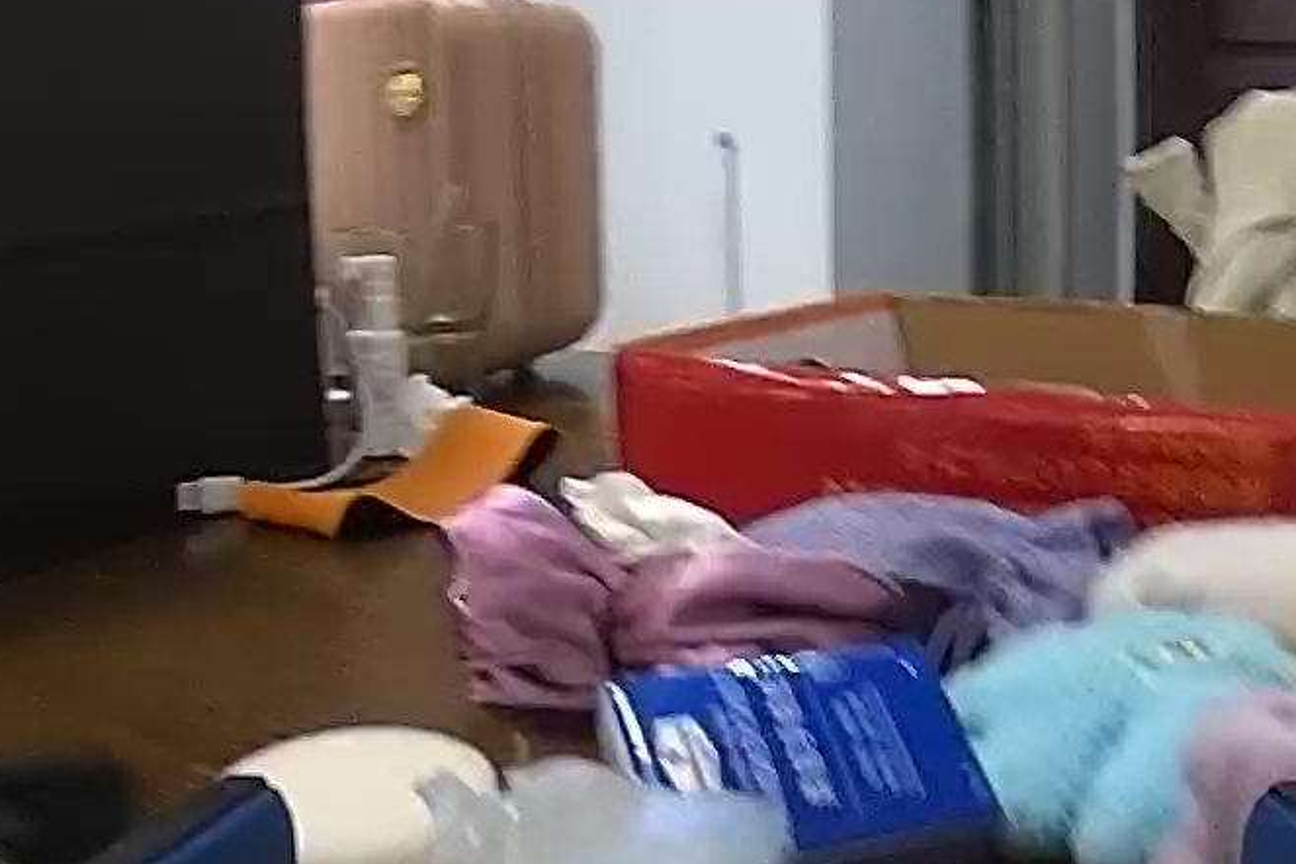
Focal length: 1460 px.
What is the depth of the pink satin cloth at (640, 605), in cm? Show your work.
Actual span ≈ 12.5 cm
Opposite edges: (449, 592), (907, 625)
Apparent span = √((907 - 449)² + (625 - 592)²) = 459 px
Depth = focal length · actual span / apparent span = 1460 · 12.5 / 459 = 39.8 cm
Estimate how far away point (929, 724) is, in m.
0.311
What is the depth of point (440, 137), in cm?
79.2
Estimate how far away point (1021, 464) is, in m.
0.458
